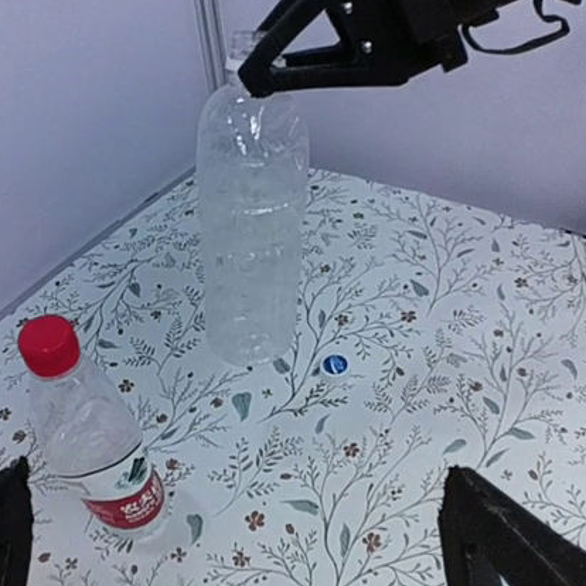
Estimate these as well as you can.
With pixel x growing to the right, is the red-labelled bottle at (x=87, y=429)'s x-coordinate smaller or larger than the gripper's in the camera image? smaller
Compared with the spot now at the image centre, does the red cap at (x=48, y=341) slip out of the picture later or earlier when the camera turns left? later
